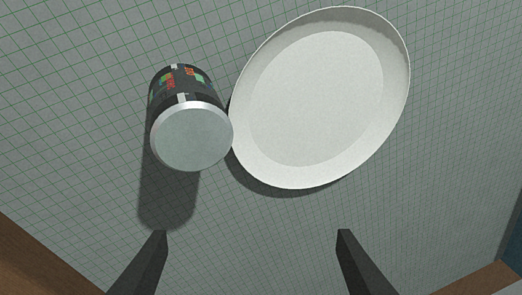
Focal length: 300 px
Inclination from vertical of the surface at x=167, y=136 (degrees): 90°
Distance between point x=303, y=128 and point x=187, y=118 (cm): 21.6cm
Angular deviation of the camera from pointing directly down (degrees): 38°
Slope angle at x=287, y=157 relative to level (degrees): 0°
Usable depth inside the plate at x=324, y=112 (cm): 1.7cm
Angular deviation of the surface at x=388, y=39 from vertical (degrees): 61°
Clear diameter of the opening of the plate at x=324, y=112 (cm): 26.4cm
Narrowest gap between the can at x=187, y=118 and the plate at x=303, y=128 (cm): 1.6cm
